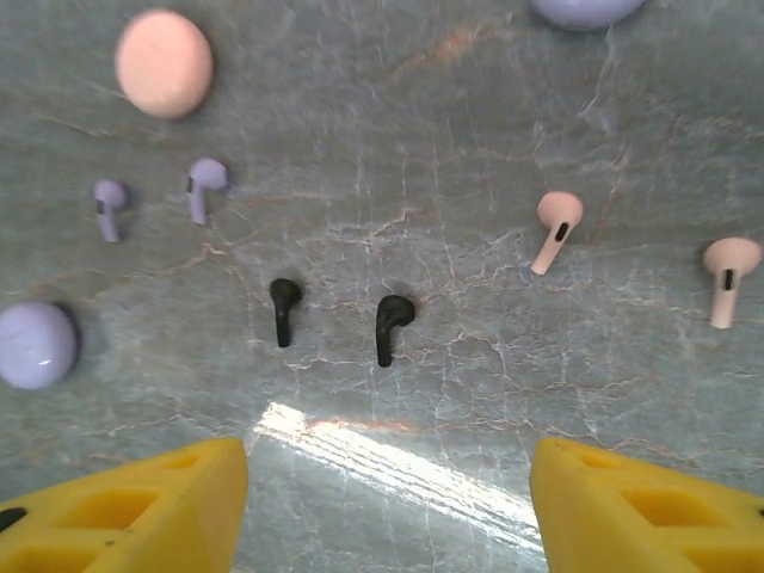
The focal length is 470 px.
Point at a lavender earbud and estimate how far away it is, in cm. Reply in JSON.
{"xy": [208, 173], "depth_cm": 22.4}
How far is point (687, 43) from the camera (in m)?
0.17
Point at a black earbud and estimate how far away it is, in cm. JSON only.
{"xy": [396, 310], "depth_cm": 19.8}
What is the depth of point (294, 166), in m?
0.22
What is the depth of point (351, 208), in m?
0.21
